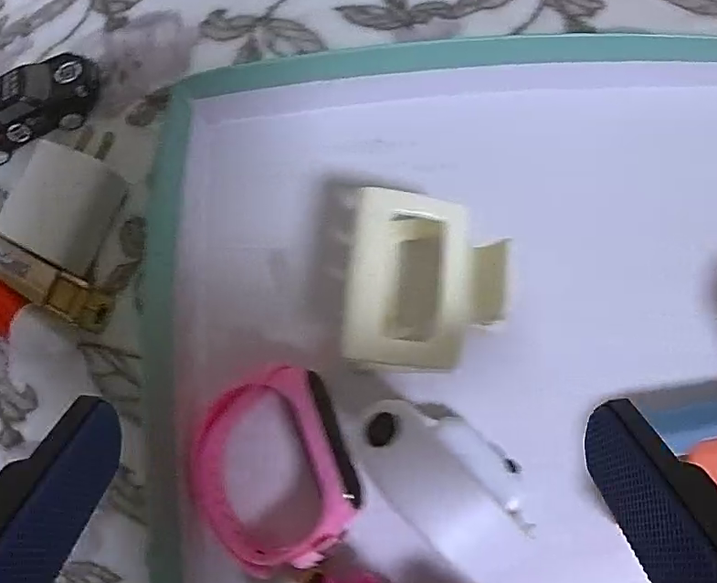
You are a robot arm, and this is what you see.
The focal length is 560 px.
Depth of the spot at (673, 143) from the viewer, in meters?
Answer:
0.186 meters
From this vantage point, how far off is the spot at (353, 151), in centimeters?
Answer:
19.9 centimeters
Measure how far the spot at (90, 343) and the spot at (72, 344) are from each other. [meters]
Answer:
0.009 meters
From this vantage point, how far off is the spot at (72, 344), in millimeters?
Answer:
197 millimeters
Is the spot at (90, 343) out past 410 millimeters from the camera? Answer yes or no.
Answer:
no
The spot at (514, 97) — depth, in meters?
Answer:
0.197 meters
